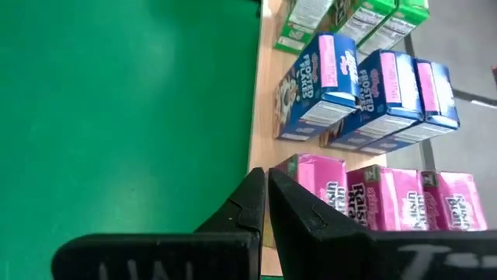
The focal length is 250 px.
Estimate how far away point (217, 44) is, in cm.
40.0
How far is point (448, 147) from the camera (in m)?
1.566
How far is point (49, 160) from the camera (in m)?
0.293
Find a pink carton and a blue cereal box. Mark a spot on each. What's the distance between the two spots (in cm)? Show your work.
Pink carton: pixel (454, 211), depth ≈ 20.8 cm
Blue cereal box: pixel (316, 92), depth ≈ 22.6 cm
Offset in the image plane ≈ 15.0 cm
Depth offset = 22.6 − 20.8 = 1.8 cm
Distance = √(offset in the image plane² + depth offset²) = √(15.0² + 1.8²) = 15.1 cm
